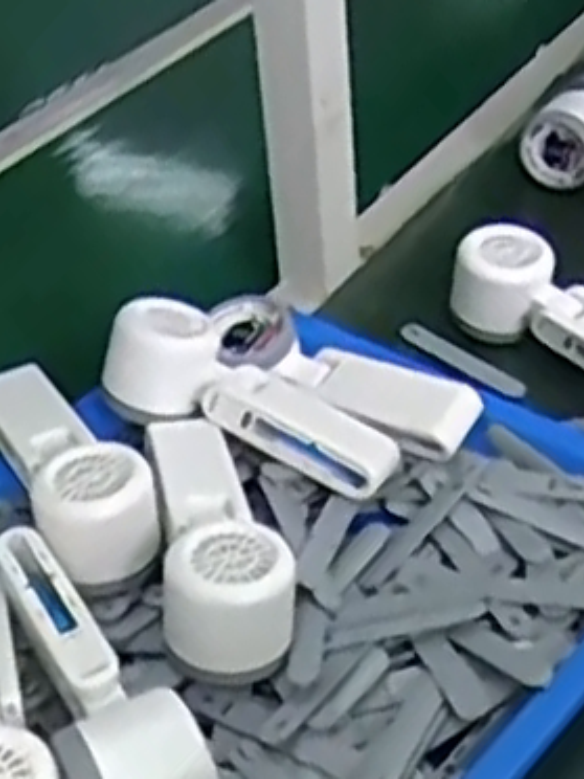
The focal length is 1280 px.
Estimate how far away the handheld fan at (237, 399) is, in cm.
67.4
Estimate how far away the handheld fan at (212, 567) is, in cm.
60.7
